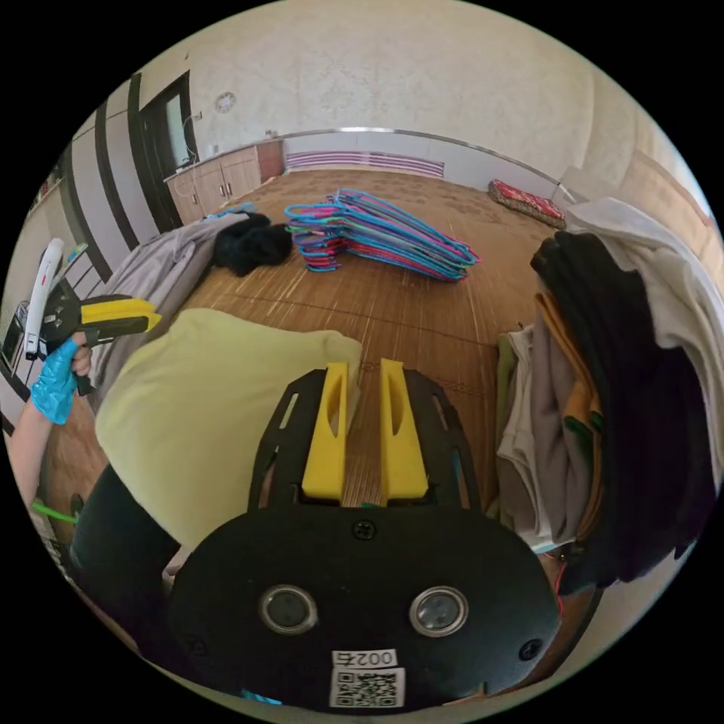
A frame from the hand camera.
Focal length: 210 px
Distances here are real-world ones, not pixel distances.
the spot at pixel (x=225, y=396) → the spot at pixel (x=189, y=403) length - 57 mm
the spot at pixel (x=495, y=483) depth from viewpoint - 228 mm
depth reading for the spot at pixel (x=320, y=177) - 1187 mm
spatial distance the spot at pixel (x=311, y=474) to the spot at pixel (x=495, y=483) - 284 mm
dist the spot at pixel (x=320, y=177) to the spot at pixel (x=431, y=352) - 1672 mm
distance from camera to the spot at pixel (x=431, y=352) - 340 mm
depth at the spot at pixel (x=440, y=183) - 1227 mm
